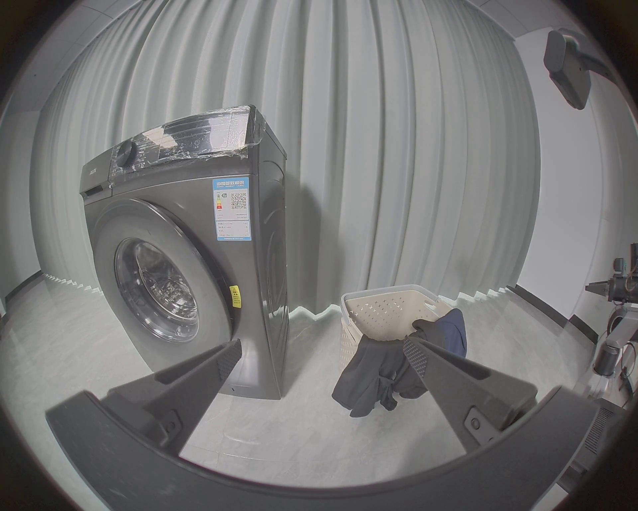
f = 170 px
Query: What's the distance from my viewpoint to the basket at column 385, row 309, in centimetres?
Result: 68.1 centimetres
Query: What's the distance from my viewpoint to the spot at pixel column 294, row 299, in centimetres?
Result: 100.2 centimetres
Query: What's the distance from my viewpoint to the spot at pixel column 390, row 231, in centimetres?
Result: 89.0 centimetres
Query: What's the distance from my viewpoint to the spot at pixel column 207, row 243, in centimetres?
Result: 29.5 centimetres
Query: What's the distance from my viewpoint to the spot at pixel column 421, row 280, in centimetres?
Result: 107.4 centimetres
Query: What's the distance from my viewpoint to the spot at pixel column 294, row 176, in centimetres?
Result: 78.3 centimetres
